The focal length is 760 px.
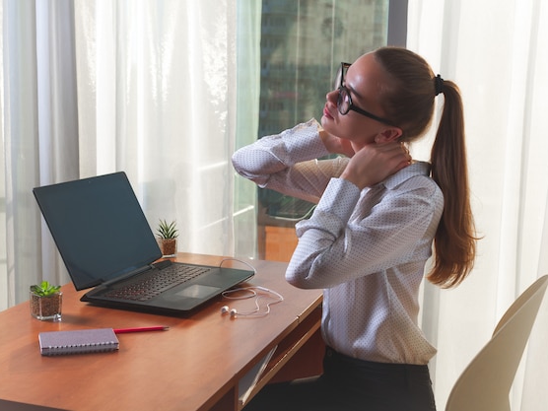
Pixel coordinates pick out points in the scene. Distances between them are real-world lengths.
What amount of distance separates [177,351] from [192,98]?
125 cm

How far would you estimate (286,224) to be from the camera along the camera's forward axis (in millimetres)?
2523

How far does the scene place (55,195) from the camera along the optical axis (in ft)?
5.40

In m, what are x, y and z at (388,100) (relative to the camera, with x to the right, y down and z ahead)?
(0.22, -0.20, 1.48)

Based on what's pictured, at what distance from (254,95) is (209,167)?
0.28 metres

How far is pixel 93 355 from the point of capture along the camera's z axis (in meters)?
1.35

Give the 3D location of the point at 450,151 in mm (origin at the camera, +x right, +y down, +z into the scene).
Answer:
(357, -109, 1536)

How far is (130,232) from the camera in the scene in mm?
1819

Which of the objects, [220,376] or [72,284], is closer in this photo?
[220,376]

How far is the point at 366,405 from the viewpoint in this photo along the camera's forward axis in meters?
1.49

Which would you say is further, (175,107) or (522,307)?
(175,107)

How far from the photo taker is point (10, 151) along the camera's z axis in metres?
2.58

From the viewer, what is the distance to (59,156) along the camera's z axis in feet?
8.44

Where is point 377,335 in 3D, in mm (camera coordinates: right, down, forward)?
(203, 254, 1487)

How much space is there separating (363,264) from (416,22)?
101 centimetres

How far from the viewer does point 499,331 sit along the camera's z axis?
1163 millimetres

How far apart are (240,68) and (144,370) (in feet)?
4.55

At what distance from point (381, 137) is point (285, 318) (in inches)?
16.5

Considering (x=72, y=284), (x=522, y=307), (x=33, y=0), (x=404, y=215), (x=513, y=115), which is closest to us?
(x=522, y=307)

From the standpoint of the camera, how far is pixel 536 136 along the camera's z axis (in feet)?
6.87

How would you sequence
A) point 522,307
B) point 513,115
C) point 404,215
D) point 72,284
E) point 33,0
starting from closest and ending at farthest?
point 522,307 → point 404,215 → point 72,284 → point 513,115 → point 33,0

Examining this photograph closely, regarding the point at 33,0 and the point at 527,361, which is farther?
the point at 33,0

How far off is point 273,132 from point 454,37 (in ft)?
2.15
